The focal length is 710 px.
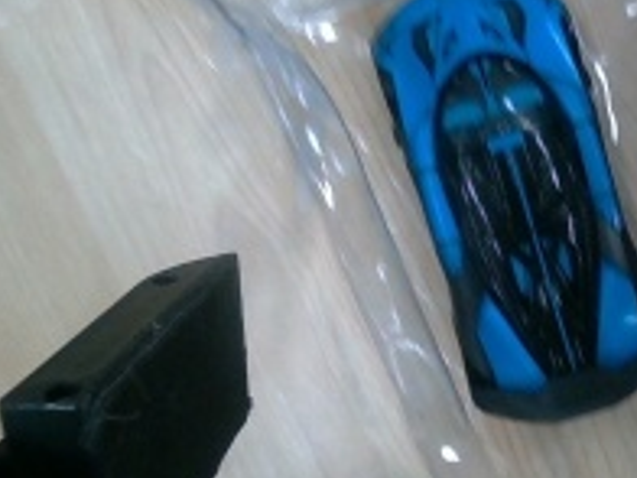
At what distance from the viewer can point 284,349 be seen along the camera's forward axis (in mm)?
265

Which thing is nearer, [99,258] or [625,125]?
[625,125]

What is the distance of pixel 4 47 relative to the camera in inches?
11.20

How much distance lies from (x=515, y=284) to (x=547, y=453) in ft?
0.234

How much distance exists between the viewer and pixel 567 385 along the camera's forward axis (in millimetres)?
214

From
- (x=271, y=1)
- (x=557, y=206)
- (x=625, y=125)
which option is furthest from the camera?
(x=271, y=1)

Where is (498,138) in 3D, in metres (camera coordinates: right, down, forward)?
(0.058, -0.033, 0.223)

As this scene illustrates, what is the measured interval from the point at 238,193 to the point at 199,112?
3.3cm

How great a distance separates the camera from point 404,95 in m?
0.232

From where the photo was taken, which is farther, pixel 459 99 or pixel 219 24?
pixel 219 24

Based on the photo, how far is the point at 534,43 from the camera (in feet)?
0.729

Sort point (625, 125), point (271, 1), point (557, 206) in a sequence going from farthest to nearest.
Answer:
point (271, 1), point (625, 125), point (557, 206)

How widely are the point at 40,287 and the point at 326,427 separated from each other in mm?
118

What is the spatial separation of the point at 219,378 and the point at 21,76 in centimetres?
22.6

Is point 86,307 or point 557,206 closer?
point 557,206

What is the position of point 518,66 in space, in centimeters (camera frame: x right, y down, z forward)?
(6.5, -5.6, 22.3)

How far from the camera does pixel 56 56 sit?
0.281 metres

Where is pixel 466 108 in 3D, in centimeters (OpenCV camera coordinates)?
(4.8, -4.2, 22.6)

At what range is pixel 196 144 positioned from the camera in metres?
0.271

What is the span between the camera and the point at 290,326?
264 millimetres

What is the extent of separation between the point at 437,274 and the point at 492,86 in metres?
0.070

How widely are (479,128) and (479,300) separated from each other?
56 mm

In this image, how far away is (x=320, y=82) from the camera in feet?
0.858
